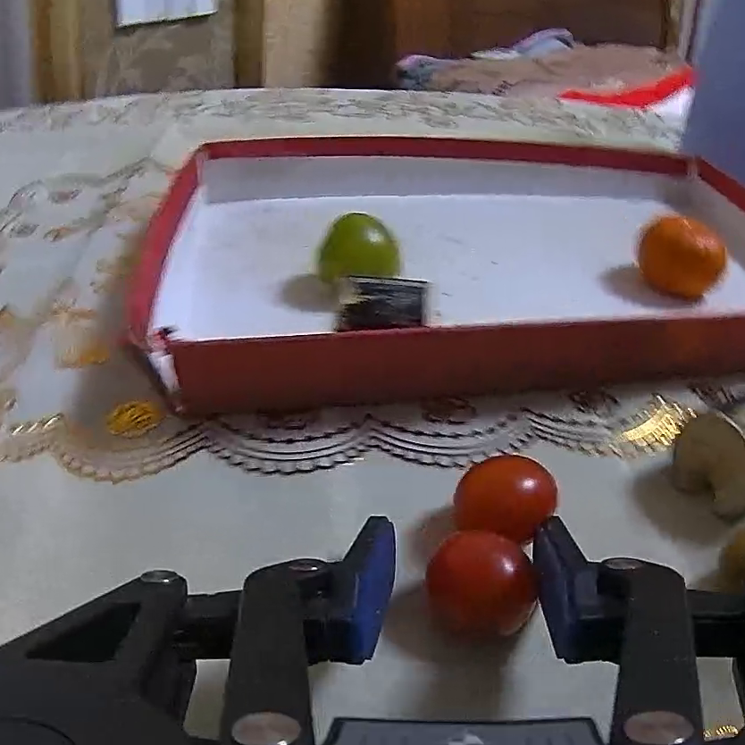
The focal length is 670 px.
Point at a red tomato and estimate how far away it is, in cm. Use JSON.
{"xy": [506, 494], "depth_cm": 16.6}
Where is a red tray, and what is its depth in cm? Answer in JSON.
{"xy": [522, 239], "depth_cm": 34.8}
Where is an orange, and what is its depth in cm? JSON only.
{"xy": [681, 255], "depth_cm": 29.9}
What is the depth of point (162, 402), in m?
0.210
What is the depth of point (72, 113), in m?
0.519
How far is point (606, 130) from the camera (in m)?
0.604
